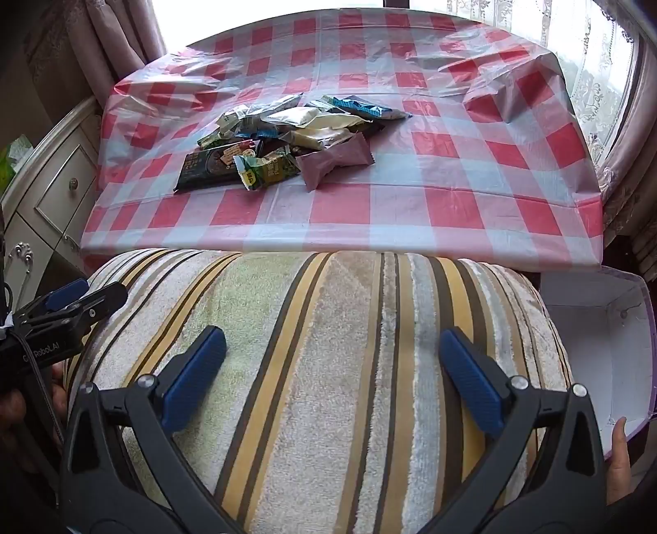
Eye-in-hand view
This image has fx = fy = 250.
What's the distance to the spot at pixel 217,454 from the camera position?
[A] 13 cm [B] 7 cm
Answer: B
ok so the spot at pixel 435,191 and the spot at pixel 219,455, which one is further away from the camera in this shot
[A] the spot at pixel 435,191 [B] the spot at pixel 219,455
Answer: A
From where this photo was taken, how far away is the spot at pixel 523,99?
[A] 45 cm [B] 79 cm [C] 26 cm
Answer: C
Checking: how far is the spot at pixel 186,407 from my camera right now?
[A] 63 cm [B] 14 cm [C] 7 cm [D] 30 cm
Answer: C
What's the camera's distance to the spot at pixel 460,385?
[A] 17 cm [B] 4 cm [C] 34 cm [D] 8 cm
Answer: D
